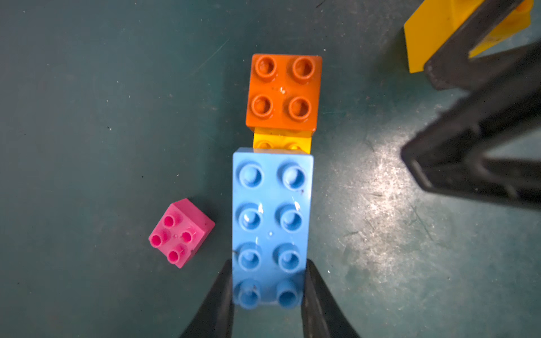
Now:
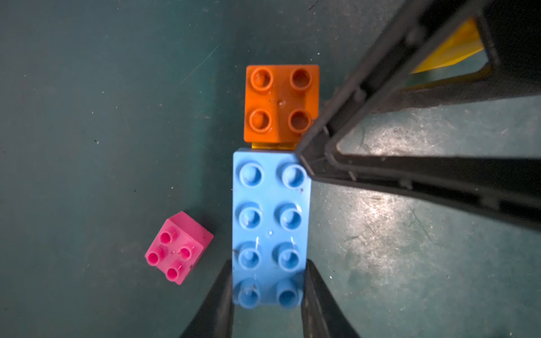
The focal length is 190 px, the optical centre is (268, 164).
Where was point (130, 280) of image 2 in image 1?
[134, 263]
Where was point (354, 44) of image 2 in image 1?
[360, 41]
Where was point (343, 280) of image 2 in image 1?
[341, 275]
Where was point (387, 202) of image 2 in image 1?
[389, 199]
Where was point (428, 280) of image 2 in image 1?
[429, 280]
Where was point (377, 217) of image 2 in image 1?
[378, 213]
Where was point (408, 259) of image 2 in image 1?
[408, 258]
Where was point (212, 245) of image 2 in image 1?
[214, 232]
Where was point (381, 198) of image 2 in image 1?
[382, 194]
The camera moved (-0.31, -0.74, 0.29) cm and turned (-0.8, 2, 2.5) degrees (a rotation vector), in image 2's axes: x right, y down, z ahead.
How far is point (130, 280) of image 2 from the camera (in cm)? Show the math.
Match in image 1: (134, 263)
Lens distortion: small, but non-square pixels can throw off triangulation
Depth by eye ≈ 14.8 cm
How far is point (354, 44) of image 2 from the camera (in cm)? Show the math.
Match in image 1: (360, 41)
Lens distortion: small, but non-square pixels can throw off triangulation
Depth by eye ≈ 12.8 cm
